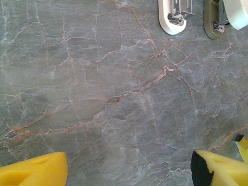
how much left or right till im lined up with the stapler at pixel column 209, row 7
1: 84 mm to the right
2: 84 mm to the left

1

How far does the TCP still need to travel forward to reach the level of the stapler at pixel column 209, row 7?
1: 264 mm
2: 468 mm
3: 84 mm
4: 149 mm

4

